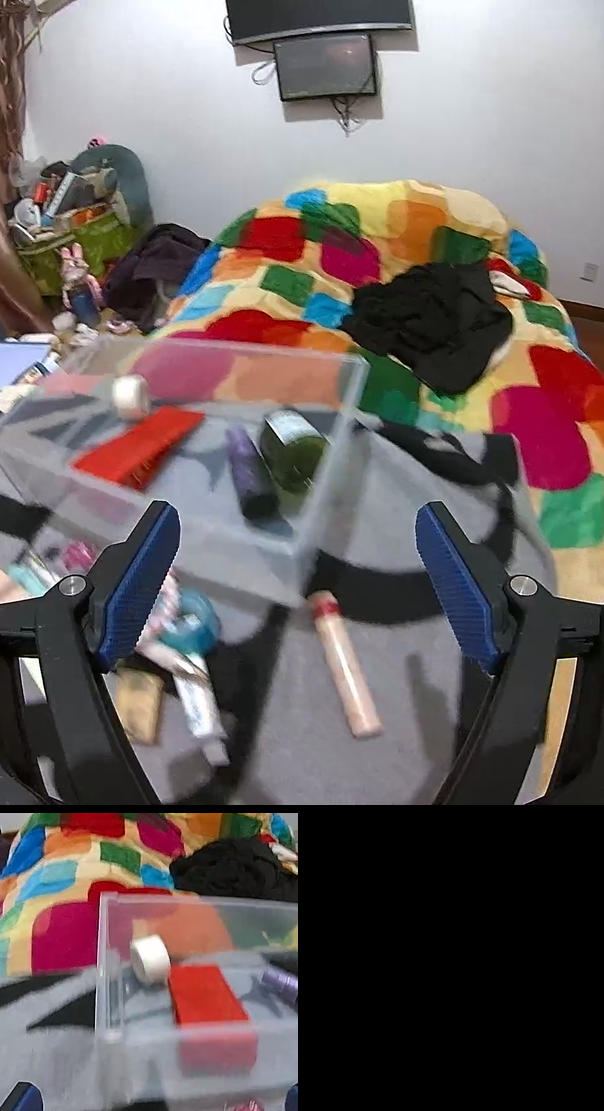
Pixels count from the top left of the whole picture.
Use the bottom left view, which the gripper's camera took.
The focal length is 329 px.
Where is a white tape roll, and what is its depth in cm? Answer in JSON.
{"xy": [150, 955], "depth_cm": 28.1}
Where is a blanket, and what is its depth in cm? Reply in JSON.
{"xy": [58, 1058], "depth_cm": 22.6}
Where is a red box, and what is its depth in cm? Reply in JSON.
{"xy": [208, 1002], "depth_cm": 26.4}
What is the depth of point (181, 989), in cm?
28.3
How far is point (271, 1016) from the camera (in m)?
0.288
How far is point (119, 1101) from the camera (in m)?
0.207
